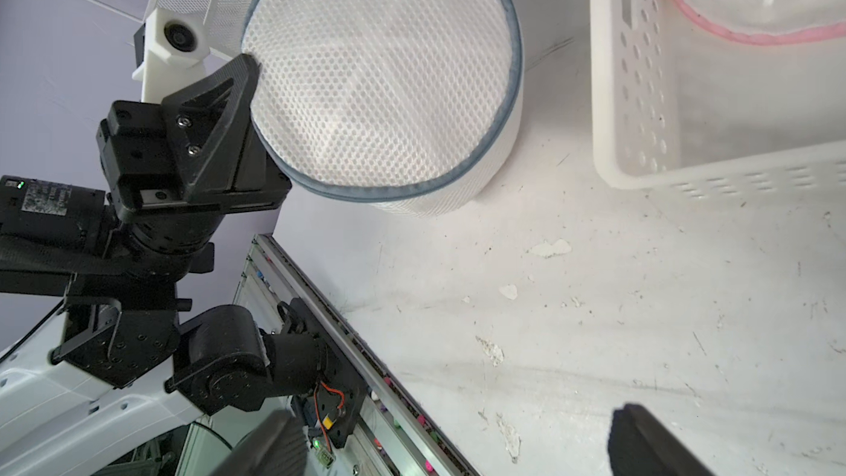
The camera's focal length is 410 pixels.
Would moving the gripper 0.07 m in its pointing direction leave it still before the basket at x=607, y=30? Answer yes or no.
Yes
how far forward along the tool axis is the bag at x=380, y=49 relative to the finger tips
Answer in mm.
169 mm or so.
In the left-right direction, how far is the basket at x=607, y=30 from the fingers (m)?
Something like 0.080 m right.
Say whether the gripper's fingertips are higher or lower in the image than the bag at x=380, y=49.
In the image, the gripper's fingertips appear lower than the bag at x=380, y=49.
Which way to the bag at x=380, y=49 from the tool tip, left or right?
I'm going with left.
